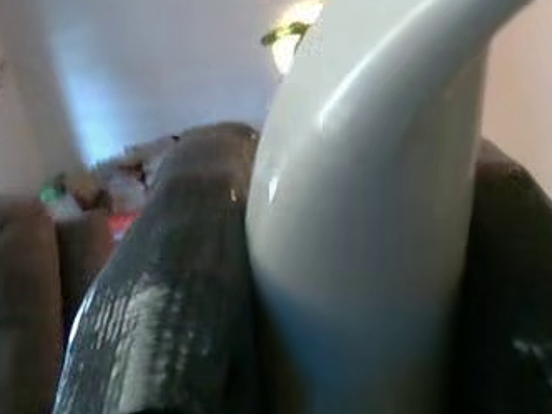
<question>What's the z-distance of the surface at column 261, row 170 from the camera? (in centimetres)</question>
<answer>around 6.2 centimeters</answer>
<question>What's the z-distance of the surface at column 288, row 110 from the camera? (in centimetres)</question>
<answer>around 6.1 centimeters</answer>
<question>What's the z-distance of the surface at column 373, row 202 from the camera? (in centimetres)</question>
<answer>around 5.7 centimeters</answer>
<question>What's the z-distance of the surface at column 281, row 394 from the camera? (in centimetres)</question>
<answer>around 6.7 centimeters</answer>
